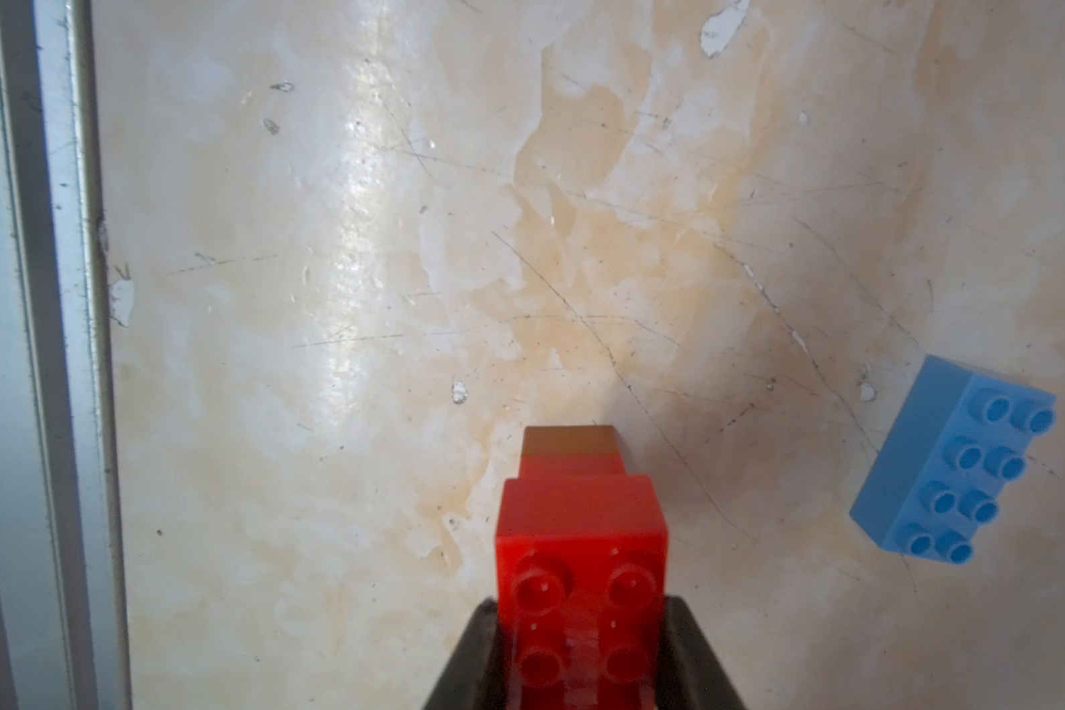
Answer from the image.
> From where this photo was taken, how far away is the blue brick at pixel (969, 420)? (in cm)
~14.6 centimetres.
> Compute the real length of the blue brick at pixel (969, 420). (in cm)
~6.4 centimetres.
